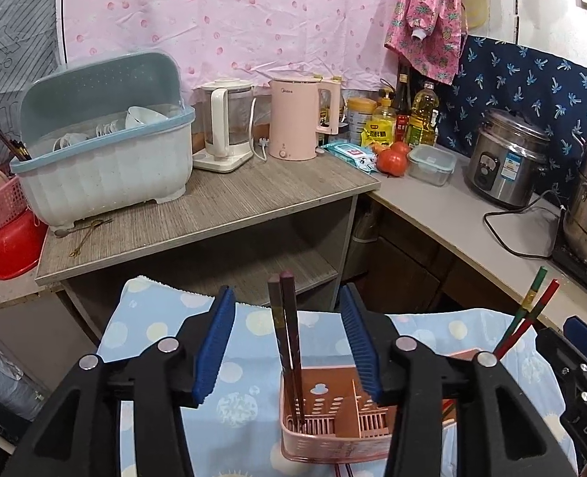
From where the picture was taken, the point at (127,248) is about forty-four centimetres away.
Of the point at (71,102) and the point at (271,5), the more remote from the camera is the point at (271,5).
The distance from the camera to the point at (469,209) is sixty-seven centimetres.
From the camera's viewpoint, the closer of the point at (215,94) and the point at (180,281) is the point at (215,94).
